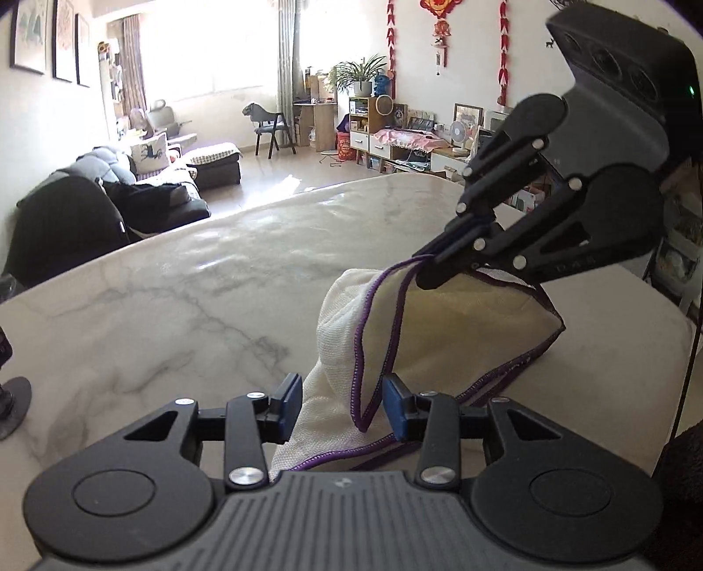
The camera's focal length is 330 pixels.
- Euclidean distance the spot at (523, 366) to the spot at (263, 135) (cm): 490
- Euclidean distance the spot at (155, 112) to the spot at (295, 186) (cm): 273
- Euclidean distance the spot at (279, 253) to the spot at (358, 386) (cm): 25
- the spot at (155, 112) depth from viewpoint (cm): 347
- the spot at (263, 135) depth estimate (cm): 424
